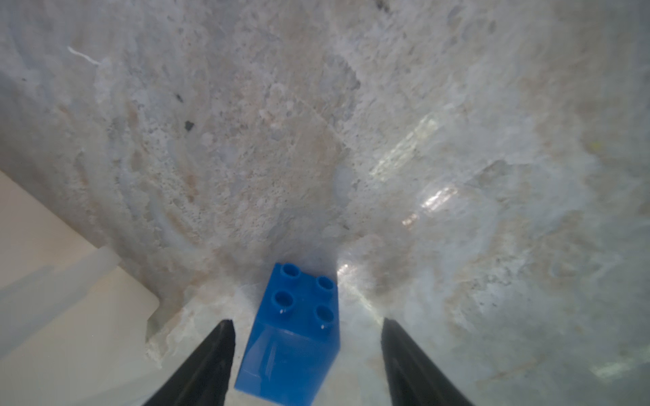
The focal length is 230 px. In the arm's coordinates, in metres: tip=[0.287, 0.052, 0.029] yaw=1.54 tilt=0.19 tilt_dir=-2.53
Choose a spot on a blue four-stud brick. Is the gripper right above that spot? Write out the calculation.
Blue four-stud brick: pixel (291, 337)
Where the gripper would land: (314, 332)
Error right in the image ≈ -0.006 m
Error up in the image ≈ 0.011 m, ignoring height (the point only appears below the landing spot because of the viewpoint)
Image right, in the arm's axes = (cos(yaw), sin(yaw)) = (cos(1.54), sin(1.54)) = (0.031, 1.000)
Image up, in the arm's axes = (-sin(yaw), cos(yaw)) = (-1.000, 0.031)
Move = error right × image right + error up × image up = -0.006 × (0.031, 1.000) + 0.011 × (-1.000, 0.031) = (-0.011, -0.006) m
Goal = tip + move = (0.287, 0.052) + (-0.011, -0.006) = (0.276, 0.046) m
Length of the move = √((-0.011)² + (-0.006)²) = 0.013 m
Lined up (within 0.02 m)? 0.013 < 0.02, so yes
